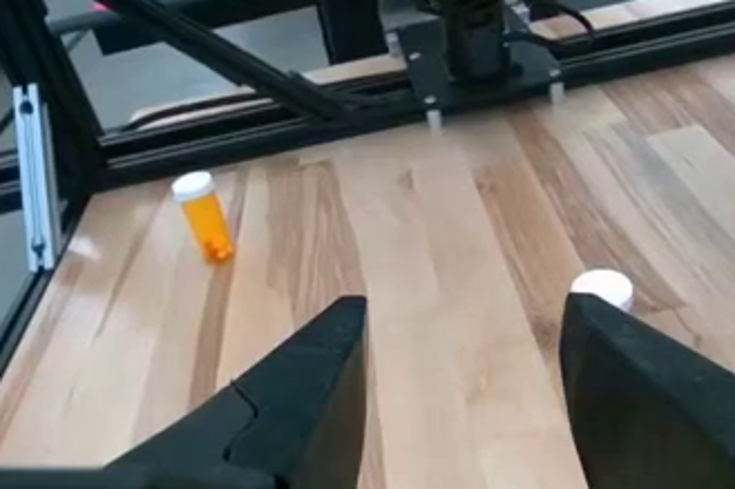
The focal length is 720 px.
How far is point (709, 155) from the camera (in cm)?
50.9
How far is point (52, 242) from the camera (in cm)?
55.7
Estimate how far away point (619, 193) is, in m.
0.490
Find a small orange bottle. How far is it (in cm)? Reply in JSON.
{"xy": [193, 188], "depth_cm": 48.3}
